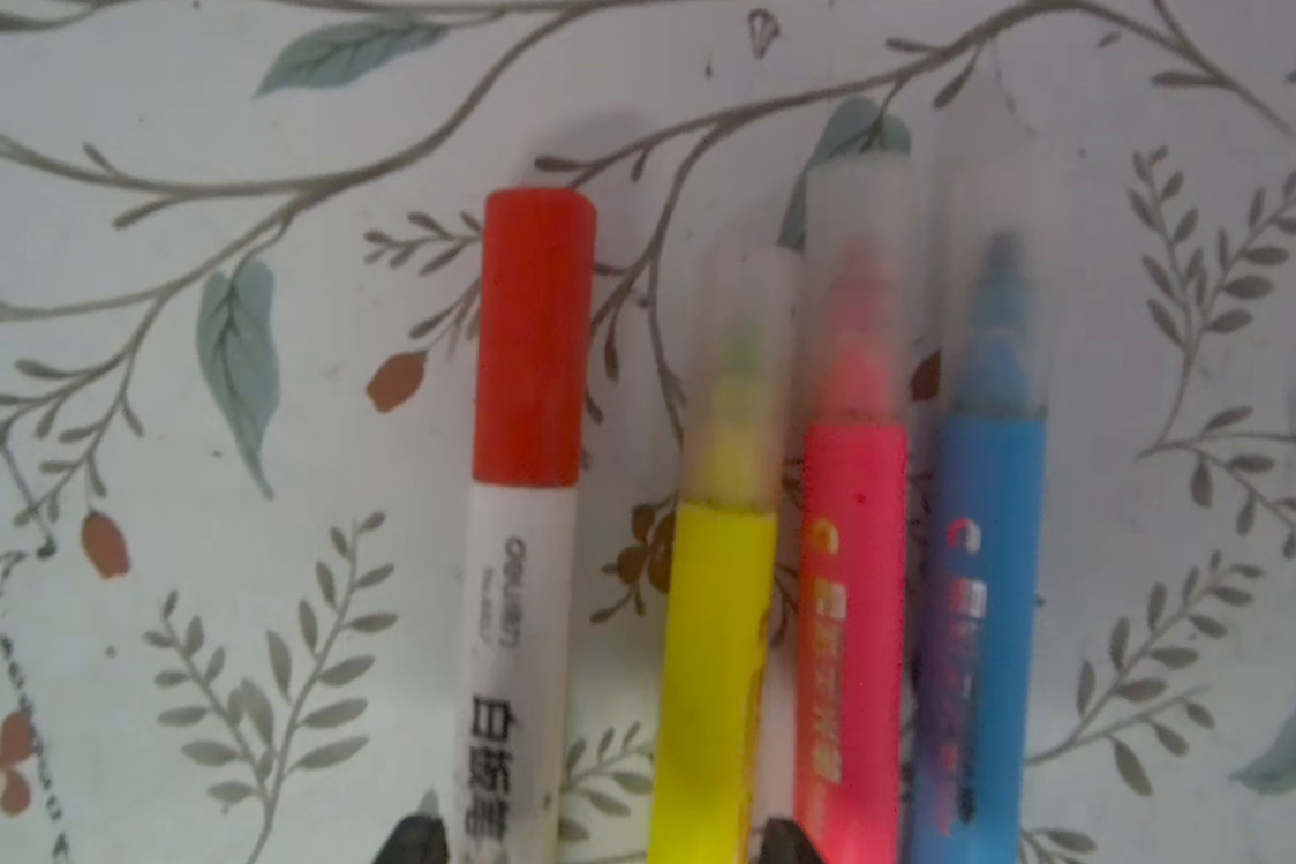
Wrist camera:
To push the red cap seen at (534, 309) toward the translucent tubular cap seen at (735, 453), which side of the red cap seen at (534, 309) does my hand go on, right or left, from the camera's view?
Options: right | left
left
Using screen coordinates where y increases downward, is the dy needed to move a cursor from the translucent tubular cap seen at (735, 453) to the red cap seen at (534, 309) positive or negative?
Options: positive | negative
negative
